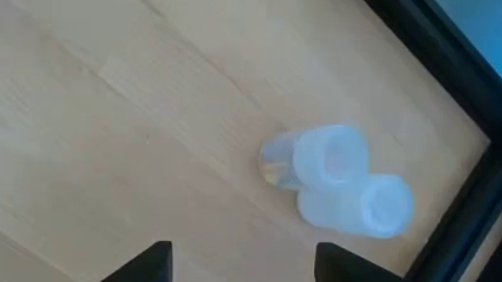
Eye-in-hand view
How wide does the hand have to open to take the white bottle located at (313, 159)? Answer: 32 millimeters
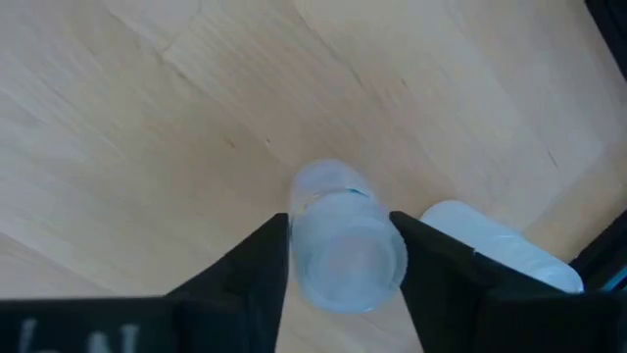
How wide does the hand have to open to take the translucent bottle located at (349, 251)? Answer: 29 millimeters
